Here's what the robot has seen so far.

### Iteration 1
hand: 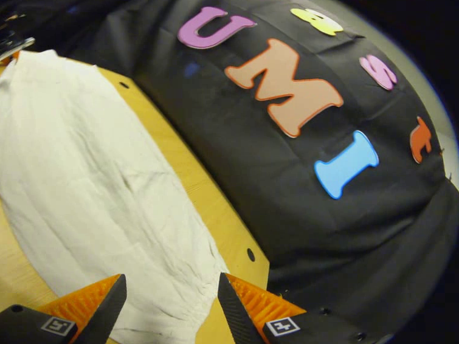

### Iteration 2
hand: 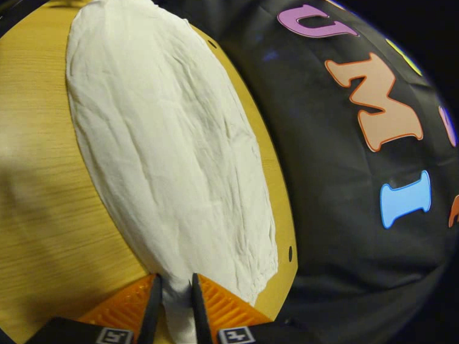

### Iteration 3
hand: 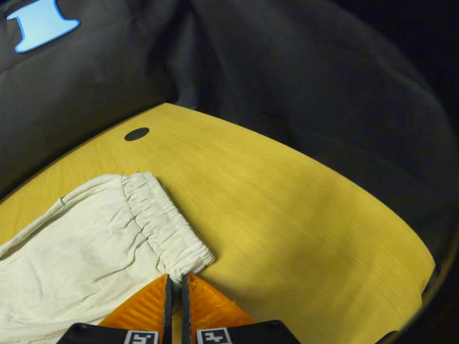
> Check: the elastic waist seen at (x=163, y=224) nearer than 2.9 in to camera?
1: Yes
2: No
2
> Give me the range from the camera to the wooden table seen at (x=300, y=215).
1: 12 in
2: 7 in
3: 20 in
2
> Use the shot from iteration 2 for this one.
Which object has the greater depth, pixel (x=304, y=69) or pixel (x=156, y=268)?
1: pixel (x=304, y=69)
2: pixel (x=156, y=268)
1
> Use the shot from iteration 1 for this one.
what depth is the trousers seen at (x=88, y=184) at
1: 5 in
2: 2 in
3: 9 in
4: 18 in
3
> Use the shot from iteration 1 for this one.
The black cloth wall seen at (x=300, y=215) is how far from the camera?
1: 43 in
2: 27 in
2
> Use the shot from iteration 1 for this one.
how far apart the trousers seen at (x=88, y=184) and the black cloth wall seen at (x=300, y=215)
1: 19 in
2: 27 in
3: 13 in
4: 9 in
2
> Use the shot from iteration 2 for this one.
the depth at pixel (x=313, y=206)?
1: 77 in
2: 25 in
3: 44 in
2
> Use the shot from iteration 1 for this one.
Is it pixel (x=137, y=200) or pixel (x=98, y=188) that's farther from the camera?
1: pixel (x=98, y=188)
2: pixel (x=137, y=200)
2
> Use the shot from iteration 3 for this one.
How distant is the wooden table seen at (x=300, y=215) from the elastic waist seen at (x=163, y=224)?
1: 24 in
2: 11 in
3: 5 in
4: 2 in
3
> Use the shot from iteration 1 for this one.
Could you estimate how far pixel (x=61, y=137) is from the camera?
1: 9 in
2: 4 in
1
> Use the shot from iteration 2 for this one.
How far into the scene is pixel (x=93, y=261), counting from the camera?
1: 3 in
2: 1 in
1
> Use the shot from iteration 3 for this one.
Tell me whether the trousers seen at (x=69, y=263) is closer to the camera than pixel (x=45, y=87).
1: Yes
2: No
1
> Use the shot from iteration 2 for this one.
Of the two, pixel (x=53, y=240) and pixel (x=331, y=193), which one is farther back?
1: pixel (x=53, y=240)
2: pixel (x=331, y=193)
2
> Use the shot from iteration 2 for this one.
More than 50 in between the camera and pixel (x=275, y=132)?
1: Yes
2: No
2
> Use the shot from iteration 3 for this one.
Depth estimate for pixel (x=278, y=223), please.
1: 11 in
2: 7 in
2
